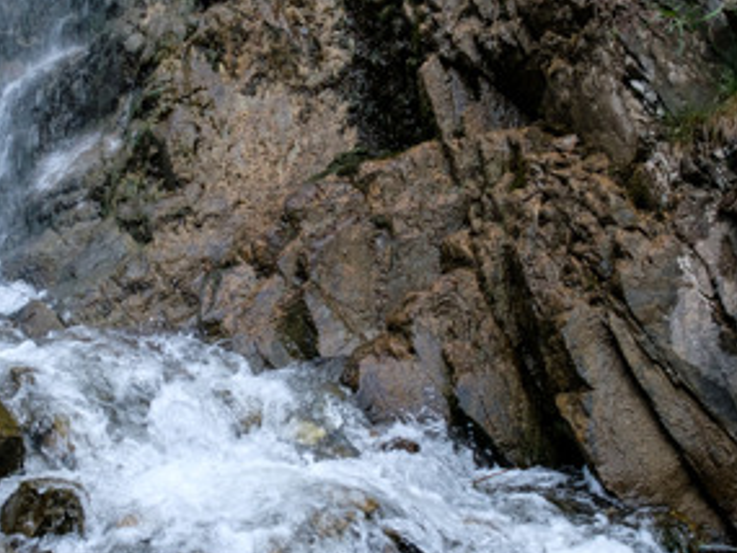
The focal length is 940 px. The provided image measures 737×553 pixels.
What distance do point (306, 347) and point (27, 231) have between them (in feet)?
12.8

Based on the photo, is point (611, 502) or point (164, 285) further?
point (164, 285)

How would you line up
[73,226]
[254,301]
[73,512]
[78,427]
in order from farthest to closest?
[73,226]
[254,301]
[78,427]
[73,512]

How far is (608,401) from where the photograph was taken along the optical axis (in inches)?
230

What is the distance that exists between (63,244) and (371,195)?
3177mm

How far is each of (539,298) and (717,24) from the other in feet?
6.75

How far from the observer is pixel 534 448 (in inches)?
244

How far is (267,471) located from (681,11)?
4.02m

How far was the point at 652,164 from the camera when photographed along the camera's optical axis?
629 cm

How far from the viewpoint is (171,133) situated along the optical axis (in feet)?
29.1

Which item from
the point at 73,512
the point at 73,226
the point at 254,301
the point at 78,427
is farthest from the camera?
the point at 73,226

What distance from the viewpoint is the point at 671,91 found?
643 centimetres

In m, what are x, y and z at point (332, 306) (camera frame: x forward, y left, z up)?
(7.30, 0.31, -0.24)

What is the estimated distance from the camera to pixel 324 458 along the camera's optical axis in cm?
608

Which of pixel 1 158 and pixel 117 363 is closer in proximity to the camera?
pixel 117 363

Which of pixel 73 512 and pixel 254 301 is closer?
pixel 73 512

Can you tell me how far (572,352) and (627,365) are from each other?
32 centimetres

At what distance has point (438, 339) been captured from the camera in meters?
6.74

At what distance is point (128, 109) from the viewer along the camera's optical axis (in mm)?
9621

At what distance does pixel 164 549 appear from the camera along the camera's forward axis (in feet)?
15.5

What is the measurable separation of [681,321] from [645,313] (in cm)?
20

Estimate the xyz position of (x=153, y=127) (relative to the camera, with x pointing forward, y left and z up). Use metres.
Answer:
(8.97, 2.10, 1.43)

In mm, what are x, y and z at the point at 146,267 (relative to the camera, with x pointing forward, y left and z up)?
(8170, 1990, 76)
